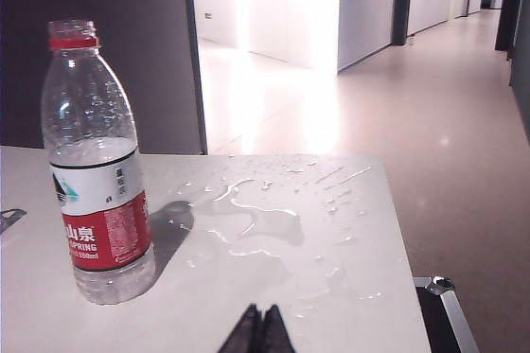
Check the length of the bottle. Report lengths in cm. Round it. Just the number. 23
